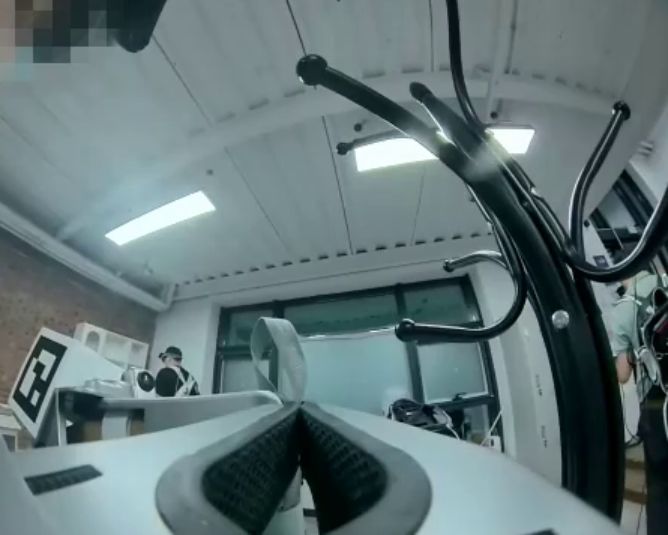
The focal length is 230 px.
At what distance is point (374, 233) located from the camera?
8.564 feet

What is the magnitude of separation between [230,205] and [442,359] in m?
2.935

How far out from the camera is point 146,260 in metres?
2.547

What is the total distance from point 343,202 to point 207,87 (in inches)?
56.65

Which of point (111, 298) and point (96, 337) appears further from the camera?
point (111, 298)

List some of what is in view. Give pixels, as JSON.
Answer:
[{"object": "coat rack", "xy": [542, 280]}]

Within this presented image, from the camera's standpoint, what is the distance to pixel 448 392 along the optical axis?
7.740 ft

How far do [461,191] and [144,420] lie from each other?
2588 millimetres

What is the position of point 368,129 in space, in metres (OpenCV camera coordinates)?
(0.270, -0.998, 1.556)

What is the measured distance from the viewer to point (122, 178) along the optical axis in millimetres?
1458

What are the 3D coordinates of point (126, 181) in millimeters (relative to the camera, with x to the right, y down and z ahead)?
(-1747, -807, 1440)

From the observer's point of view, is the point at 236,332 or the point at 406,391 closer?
the point at 406,391

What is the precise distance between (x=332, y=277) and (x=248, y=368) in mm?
1749

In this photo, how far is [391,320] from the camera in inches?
114.27

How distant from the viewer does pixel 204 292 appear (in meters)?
3.077

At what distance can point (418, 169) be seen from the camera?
6.168 ft

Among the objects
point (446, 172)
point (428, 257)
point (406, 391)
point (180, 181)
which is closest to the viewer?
point (180, 181)

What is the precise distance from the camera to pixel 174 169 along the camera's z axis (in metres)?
1.390
